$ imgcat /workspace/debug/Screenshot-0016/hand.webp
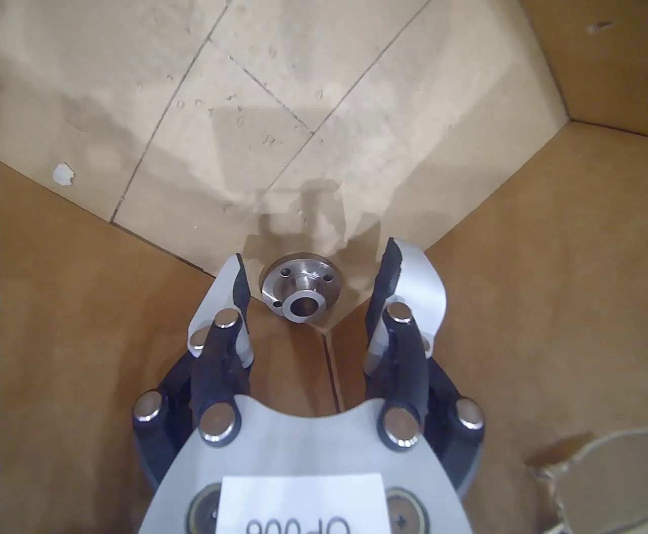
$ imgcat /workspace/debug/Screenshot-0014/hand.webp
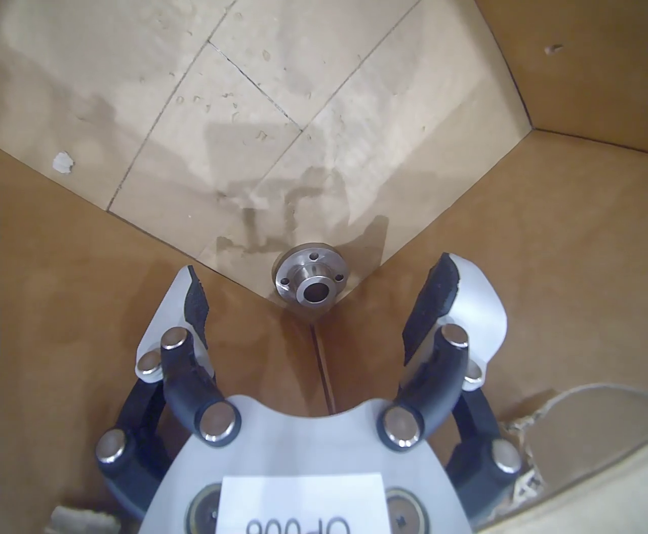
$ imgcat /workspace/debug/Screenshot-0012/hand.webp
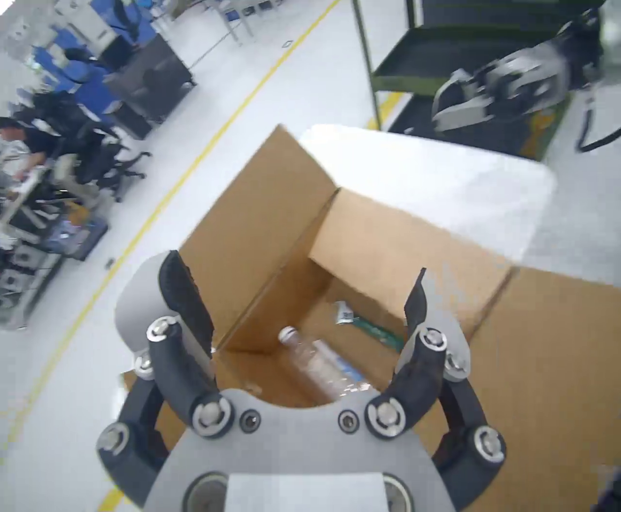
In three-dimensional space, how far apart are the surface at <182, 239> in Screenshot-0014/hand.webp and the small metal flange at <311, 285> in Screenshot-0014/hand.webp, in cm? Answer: 10.7cm.
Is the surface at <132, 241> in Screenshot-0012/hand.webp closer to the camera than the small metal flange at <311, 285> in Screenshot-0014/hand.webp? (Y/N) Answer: N.
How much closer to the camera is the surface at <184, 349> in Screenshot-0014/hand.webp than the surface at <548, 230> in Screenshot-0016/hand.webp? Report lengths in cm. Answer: 4.0cm.
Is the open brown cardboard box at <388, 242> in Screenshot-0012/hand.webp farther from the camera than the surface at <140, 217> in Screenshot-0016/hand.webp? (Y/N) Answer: Y.
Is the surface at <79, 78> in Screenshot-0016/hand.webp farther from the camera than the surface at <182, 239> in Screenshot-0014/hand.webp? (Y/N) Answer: N.
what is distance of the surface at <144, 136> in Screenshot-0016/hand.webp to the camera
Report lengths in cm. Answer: 11.4cm.
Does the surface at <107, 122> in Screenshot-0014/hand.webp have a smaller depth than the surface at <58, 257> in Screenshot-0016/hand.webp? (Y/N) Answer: N.
